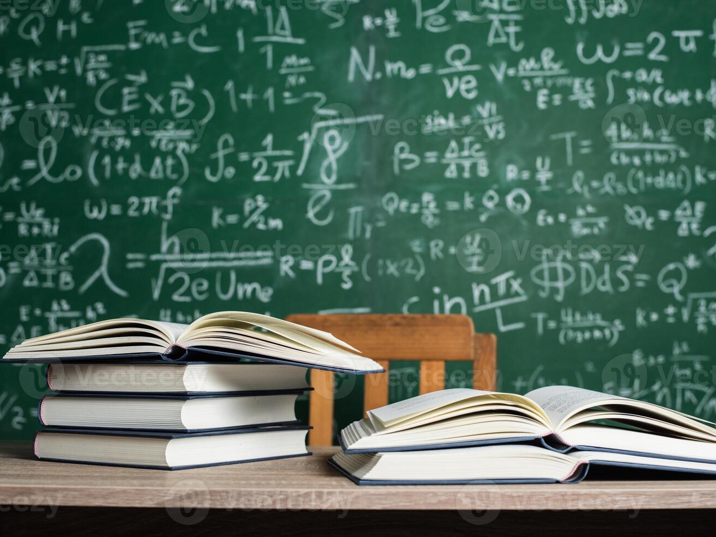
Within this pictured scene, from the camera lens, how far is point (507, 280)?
7.08 ft

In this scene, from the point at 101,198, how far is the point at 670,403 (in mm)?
1994

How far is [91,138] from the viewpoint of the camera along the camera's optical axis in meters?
2.28

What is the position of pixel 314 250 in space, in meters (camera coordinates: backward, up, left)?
(-2.21, 0.06, 0.14)

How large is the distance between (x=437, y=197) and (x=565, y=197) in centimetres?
42

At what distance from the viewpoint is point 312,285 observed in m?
2.21

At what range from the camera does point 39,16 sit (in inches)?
92.1

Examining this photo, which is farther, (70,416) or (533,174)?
(533,174)

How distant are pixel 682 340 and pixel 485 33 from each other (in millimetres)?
1201

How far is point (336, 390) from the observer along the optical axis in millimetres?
2105

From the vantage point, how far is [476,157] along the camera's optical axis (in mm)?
2198

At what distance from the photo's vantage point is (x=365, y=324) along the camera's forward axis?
176 centimetres

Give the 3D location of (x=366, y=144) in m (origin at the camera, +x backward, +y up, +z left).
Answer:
(-2.22, 0.42, -0.03)

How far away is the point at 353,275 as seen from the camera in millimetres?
2202

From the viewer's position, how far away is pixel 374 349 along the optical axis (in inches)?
68.6

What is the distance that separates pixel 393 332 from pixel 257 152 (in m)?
0.88

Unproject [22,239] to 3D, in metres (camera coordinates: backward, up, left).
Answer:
(-2.27, 0.10, 1.14)

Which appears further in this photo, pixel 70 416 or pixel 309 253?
pixel 309 253

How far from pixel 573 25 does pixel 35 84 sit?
6.10 ft

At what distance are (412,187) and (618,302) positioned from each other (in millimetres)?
769
